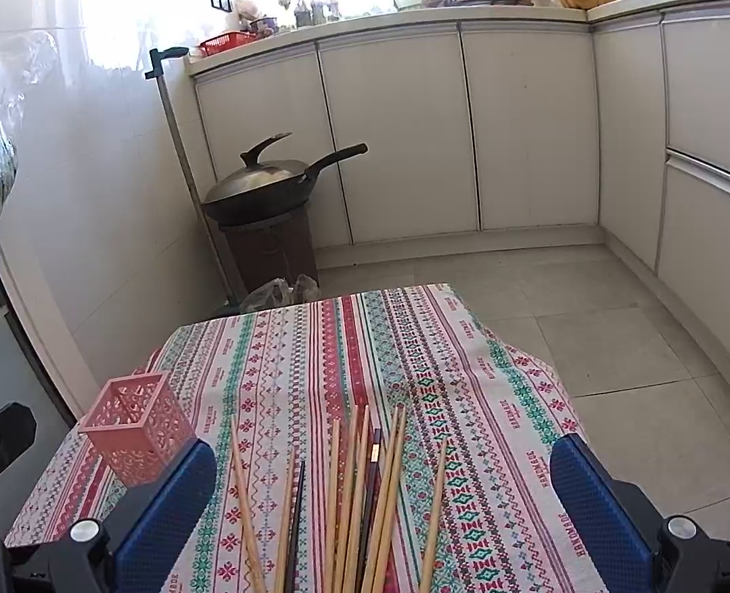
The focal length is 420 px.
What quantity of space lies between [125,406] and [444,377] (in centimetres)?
32.7

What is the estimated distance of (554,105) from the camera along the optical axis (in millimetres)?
1039

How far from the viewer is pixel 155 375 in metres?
0.35

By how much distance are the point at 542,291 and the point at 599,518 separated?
1.07m

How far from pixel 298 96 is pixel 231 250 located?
48.8 cm

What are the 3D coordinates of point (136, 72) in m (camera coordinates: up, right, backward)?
(0.575, -0.580, -0.828)

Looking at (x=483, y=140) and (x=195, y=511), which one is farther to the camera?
(x=483, y=140)

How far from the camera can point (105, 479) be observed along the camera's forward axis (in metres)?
0.36

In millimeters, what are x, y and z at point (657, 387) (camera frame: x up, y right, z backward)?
(-171, 577, -663)

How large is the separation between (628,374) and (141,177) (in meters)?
1.18

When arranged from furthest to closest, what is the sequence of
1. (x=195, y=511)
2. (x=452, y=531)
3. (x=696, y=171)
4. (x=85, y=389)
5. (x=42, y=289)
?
(x=696, y=171)
(x=85, y=389)
(x=42, y=289)
(x=452, y=531)
(x=195, y=511)

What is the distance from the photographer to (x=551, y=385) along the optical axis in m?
0.39

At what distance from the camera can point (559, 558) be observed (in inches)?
8.82

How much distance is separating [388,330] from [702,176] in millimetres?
698

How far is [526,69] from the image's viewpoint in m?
1.00

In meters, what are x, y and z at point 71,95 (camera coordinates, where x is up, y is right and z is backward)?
(0.417, -0.594, -0.614)

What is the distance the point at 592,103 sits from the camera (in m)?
1.01

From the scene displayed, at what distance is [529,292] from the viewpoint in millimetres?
1068

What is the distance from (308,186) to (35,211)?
25.80 inches

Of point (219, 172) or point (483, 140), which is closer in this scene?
point (483, 140)

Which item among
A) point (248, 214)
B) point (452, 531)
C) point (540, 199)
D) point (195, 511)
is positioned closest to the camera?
point (195, 511)

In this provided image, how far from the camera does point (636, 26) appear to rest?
67.4 cm

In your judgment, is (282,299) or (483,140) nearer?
(282,299)
